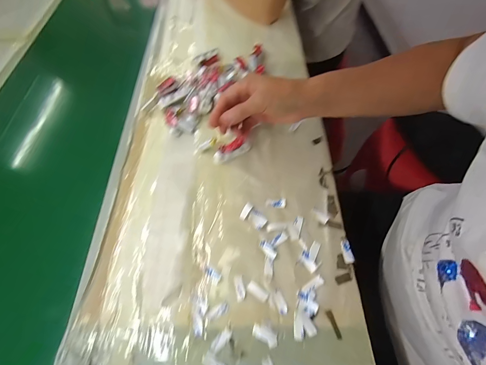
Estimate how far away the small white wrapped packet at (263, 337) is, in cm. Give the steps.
Endpoints: (253, 326), (277, 344)
Real span ≈ 3.3 cm
Span in pixels = √((277 − 253)² + (344 − 326)²) = 30 px
Focal length ≈ 260 px
Depth = focal length × real span ÷ span in pixels = 260 × 3.3 ÷ 30 = 28.6 cm
